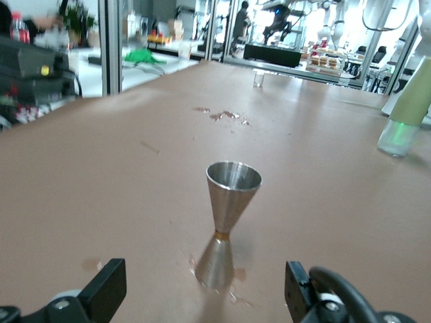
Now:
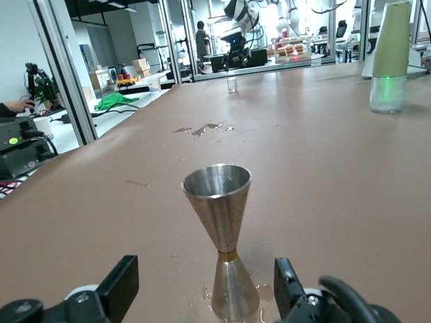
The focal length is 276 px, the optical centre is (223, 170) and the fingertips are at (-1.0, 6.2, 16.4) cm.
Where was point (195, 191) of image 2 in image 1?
[214, 177]
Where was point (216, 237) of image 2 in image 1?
[218, 218]
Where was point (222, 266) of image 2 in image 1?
[214, 243]
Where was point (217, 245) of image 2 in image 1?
[217, 225]
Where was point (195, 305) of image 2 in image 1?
[181, 266]
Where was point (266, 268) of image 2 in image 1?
[245, 255]
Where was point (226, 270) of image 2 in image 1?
[216, 246]
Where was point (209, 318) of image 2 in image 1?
[190, 279]
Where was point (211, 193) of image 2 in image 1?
[225, 183]
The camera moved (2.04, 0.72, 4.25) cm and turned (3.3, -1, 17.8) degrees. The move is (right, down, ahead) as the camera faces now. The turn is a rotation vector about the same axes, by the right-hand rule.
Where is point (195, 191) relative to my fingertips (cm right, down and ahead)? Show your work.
Match in image 1: (214, 177)
Lens distortion: small
Corrected for the turn = (214, 177) rotated by (-3.3, 1, -17.8) degrees = (224, 194)
Shift in x = 224 − 195 = 29 px
Pixels from centre = 224 − 223 = 1 px
Depth = (focal length × move right − pixels from centre × move ahead) / shift = (276 × 2.04 − 1 × 4.25) / 29 = (563.04 − 4.25) / 29 = 558.79 / 29 = 19.3 cm
Right of the camera = (x − centre x) × depth / focal length = (195 − 223) × 19.3 / 276 = -2.0 cm
Down from the camera = (y − centre y) × depth / focal length = (191 − 170) × 19.3 / 276 = 1.5 cm
Offset = (right, down, depth) − fingertips = (-2.0, 1.5, 19.3) − (-1.0, 6.2, 16.4) = (-1.0, -4.7, 2.9) cm
Is that point where the fingertips would close? no
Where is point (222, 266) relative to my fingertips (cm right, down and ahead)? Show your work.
Match in image 1: (214, 243)
Lens distortion: small
Corrected for the turn = (214, 243) rotated by (-3.3, 1, -17.8) degrees = (244, 259)
Shift in x = 244 − 222 = 22 px
Pixels from centre = 244 − 223 = 21 px
Depth = (focal length × move right − pixels from centre × move ahead) / shift = (276 × 2.04 − 21 × 4.25) / 22 = (563.04 − 89.25) / 22 = 473.79 / 22 = 21.5 cm
Right of the camera = (x − centre x) × depth / focal length = (222 − 223) × 21.5 / 276 = -0.1 cm
Down from the camera = (y − centre y) × depth / focal length = (266 − 170) × 21.5 / 276 = 7.5 cm
Offset = (right, down, depth) − fingertips = (-0.1, 7.5, 21.5) − (-1.0, 6.2, 16.4) = (0.9, 1.3, 5.1) cm
Is that point where the fingertips would close? no
